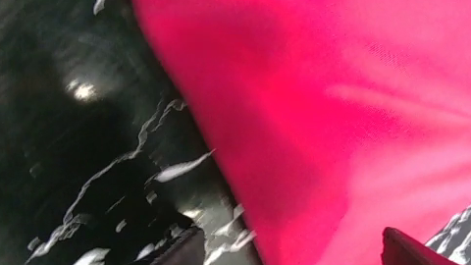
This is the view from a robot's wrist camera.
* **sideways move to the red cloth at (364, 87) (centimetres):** 3.0 right
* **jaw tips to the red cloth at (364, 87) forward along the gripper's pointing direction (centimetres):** 4.8
